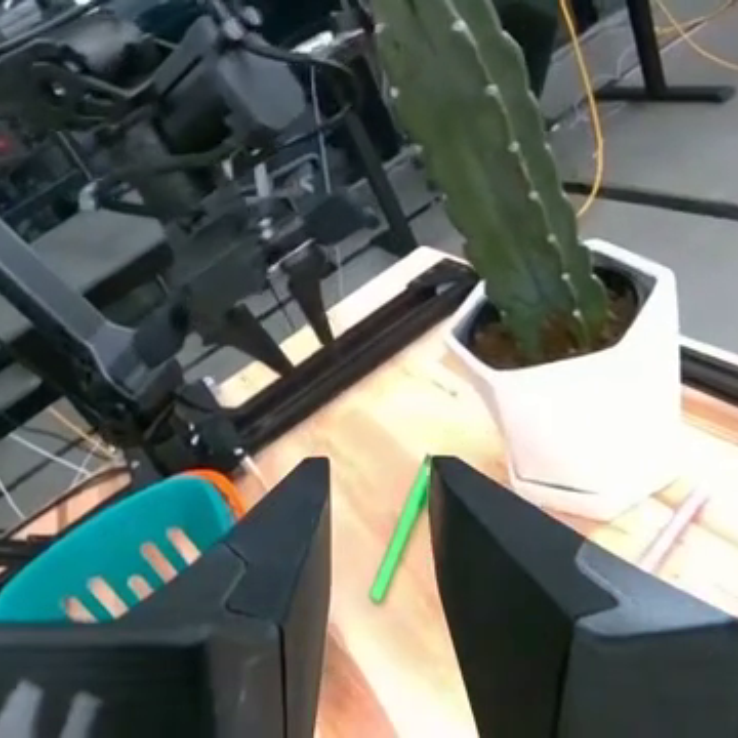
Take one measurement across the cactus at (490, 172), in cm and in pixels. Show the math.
Physical span ≈ 6.1 cm
Endpoints: (442, 189), (550, 152)
Apparent span = sqrt((550 - 442)^2 + (189 - 152)^2) = 114 px
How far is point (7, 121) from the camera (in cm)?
47.9
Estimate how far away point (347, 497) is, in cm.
58.4
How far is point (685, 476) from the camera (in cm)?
44.4
